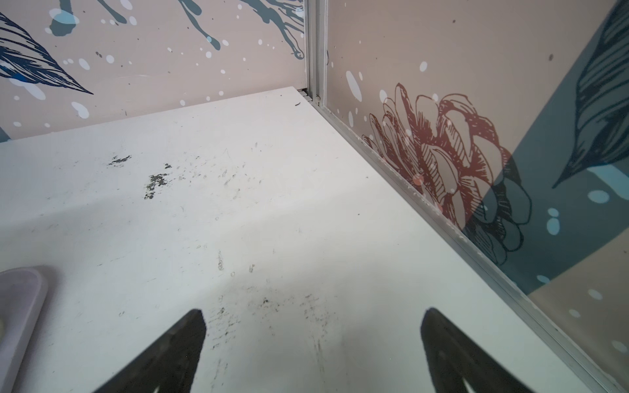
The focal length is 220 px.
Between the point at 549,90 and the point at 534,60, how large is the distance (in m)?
0.025

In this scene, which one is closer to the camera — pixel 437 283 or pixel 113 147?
pixel 437 283

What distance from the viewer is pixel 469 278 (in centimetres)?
20.5

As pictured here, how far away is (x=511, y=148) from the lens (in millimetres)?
209

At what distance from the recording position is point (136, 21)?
368 millimetres

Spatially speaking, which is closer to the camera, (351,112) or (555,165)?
(555,165)

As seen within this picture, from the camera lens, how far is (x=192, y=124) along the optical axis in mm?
403

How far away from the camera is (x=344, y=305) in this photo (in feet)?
0.626

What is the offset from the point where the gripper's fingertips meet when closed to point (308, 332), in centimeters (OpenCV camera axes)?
(-0.3, 5.4, 8.3)

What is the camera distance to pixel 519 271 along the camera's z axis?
0.785 ft

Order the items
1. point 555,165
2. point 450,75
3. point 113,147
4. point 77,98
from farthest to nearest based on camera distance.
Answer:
point 77,98, point 113,147, point 450,75, point 555,165

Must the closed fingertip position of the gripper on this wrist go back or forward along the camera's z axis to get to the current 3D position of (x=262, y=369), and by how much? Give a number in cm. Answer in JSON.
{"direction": "forward", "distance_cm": 6.6}

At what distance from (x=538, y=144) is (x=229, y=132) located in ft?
1.296

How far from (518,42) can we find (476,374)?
0.234 metres

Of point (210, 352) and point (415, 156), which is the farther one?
point (415, 156)

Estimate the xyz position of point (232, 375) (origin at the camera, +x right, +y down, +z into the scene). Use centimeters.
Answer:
(-5.8, 12.3, 15.8)

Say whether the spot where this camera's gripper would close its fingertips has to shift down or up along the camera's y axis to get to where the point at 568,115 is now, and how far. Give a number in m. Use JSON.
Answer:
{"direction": "up", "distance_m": 0.105}

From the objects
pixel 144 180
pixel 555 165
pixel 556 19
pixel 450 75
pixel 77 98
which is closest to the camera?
pixel 556 19

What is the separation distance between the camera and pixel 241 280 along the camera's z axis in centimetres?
20.6

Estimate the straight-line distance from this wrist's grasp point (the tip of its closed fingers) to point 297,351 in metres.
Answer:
0.098

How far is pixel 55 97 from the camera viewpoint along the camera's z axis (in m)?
0.377

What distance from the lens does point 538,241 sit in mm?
214

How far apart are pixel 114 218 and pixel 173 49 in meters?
0.316

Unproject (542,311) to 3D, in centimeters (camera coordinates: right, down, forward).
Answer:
(23.8, 11.5, 22.9)

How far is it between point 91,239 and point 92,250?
0.65 inches

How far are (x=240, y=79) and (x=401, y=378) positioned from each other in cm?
52.8

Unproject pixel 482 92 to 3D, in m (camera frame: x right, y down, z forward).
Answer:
(0.166, -0.092, 0.216)
